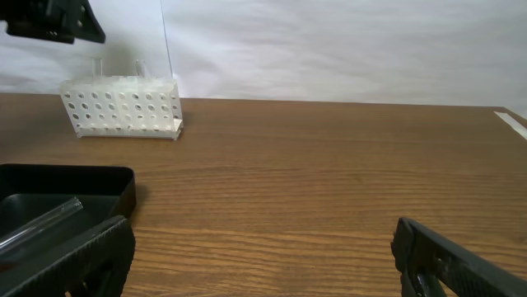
<question>Say whether the arm needs to shift left or right to align with the white perforated rack at pixel (118,106).</question>
<answer>Left</answer>
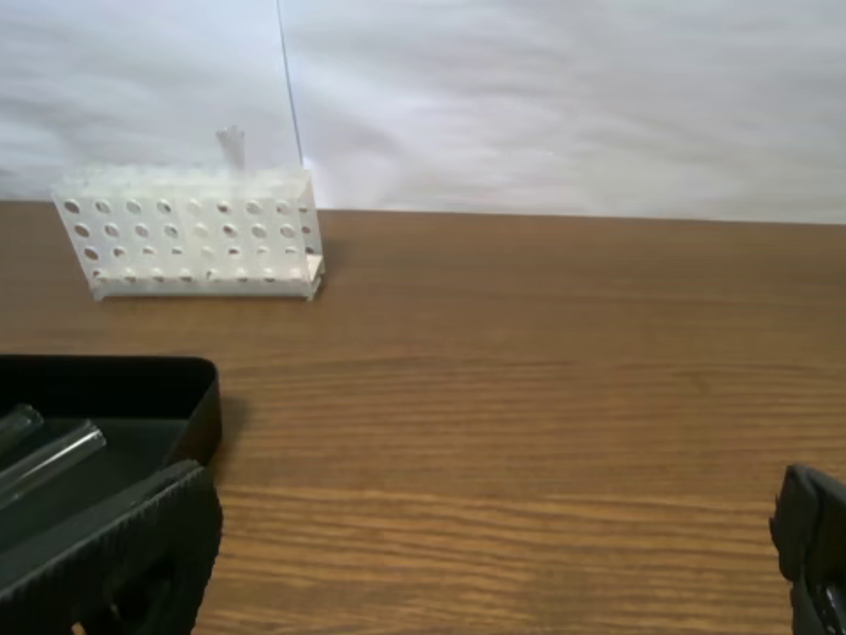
<question>Say whether the arm needs to shift left or right to align with the test tube at pixel (71,448).</question>
<answer>Left</answer>
